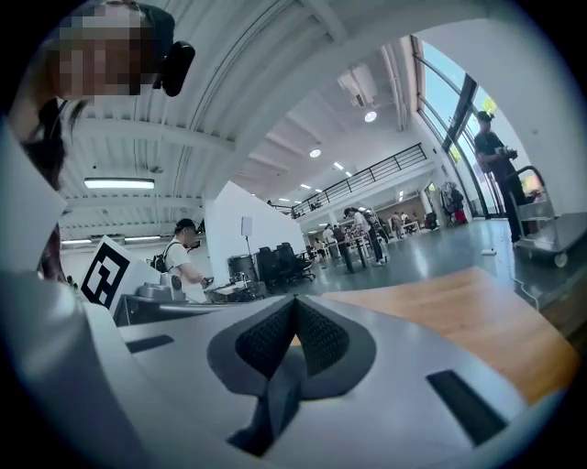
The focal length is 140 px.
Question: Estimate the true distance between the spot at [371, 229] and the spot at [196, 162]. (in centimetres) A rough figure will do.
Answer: Measured in 3D, the distance from the spot at [371, 229] to the spot at [196, 162] is 368 cm.

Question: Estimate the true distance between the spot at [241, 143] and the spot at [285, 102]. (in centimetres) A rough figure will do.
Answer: Measured in 3D, the distance from the spot at [241, 143] to the spot at [285, 102] is 82 cm.

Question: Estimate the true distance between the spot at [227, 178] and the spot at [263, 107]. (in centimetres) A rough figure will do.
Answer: Measured in 3D, the distance from the spot at [227, 178] to the spot at [263, 107] is 138 cm.

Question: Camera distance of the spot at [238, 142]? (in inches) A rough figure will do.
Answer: The spot at [238, 142] sits 67 in from the camera.

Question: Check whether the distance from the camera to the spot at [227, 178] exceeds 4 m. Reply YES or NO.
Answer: NO

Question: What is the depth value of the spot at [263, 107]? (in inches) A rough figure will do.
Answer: Measured from the camera, the spot at [263, 107] is 52 in away.

